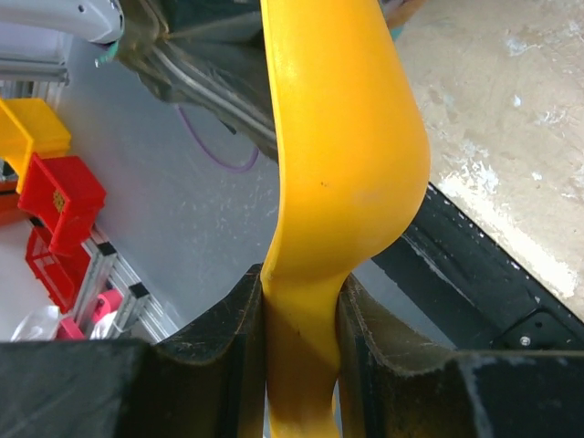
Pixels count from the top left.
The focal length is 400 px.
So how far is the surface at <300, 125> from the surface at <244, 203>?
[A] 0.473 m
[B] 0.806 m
[A] 0.473 m
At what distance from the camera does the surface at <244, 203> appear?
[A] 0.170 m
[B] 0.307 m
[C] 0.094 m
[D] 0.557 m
[D] 0.557 m
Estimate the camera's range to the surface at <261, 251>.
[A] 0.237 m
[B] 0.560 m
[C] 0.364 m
[B] 0.560 m
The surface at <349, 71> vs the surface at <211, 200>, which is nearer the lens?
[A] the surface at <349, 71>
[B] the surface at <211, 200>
[A] the surface at <349, 71>
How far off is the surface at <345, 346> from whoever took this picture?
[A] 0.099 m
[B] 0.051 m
[A] 0.099 m
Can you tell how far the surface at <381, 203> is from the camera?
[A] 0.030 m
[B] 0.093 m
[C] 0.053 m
[B] 0.093 m
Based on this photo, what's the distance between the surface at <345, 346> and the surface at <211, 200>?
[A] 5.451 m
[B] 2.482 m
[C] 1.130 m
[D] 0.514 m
[D] 0.514 m
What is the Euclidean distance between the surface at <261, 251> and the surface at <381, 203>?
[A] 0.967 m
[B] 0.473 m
[B] 0.473 m
